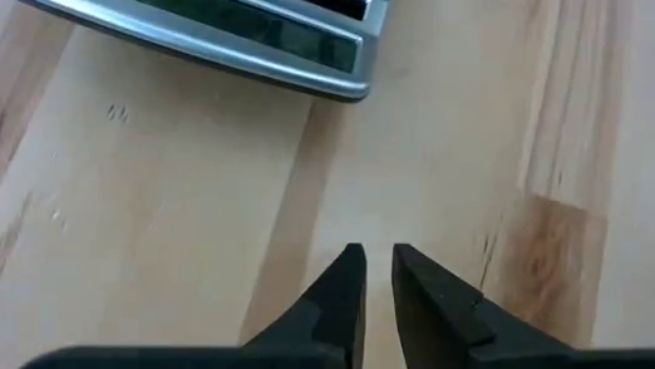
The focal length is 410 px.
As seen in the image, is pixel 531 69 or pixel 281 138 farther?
pixel 531 69

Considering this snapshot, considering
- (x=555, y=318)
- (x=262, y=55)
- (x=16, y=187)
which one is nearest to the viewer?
(x=262, y=55)

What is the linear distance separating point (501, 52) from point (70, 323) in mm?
204

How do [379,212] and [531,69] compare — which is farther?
[531,69]

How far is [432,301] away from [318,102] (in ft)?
0.362

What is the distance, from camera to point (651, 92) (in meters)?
0.199

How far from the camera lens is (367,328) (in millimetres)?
152

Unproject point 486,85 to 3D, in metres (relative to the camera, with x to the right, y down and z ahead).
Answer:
(0.072, -0.045, 0.181)

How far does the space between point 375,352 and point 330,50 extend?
4.26 inches

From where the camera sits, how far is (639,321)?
0.569 ft

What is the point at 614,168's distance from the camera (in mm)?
186

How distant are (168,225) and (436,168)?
0.350 feet

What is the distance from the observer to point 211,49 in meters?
0.116

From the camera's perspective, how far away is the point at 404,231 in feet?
0.530

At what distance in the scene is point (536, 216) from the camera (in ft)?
0.569

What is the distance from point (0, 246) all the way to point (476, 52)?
0.653 feet

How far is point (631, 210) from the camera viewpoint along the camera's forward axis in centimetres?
18.3

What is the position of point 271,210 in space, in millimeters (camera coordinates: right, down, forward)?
(-21, 10, 154)

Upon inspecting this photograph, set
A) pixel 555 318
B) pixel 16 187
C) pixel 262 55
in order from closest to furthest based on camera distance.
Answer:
pixel 262 55 < pixel 16 187 < pixel 555 318

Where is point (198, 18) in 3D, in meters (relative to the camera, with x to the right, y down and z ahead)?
(-0.037, -0.048, 0.118)

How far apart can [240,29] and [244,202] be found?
0.203 feet

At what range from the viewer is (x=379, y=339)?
152 millimetres

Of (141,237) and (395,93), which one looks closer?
(141,237)
